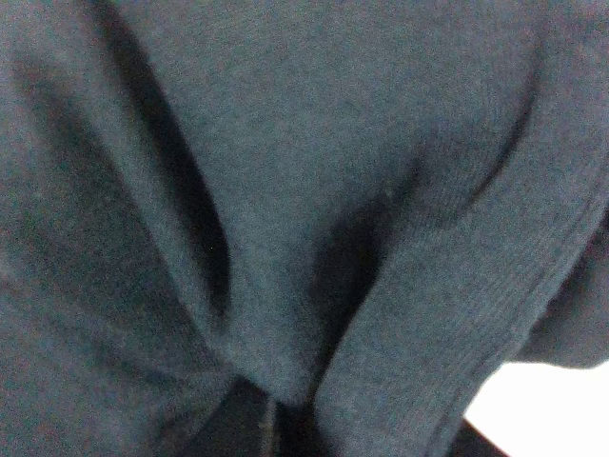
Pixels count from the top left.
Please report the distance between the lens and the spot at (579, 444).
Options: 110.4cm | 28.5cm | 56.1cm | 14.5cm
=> 14.5cm
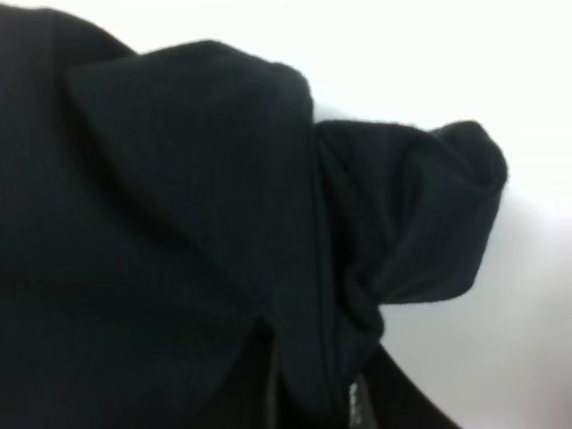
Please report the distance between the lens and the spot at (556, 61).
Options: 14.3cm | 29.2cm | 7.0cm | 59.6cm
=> 29.2cm
